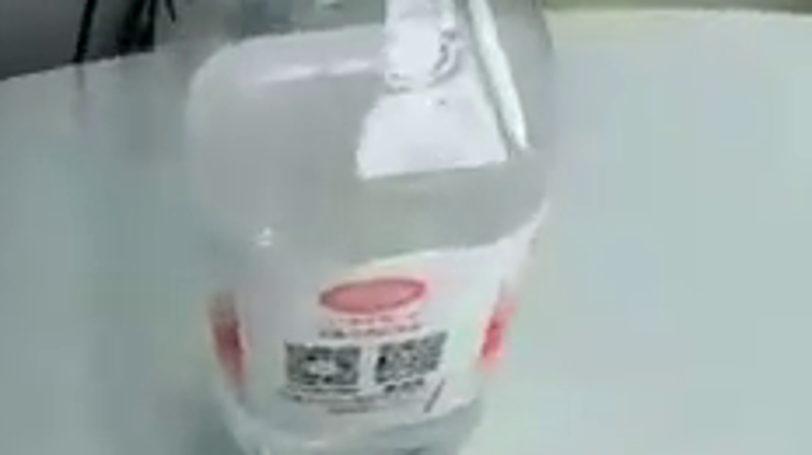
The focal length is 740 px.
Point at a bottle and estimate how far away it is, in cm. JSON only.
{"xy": [369, 99], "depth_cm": 8.0}
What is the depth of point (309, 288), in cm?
9.4
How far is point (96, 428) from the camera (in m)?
0.198
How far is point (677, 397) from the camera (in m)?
0.205
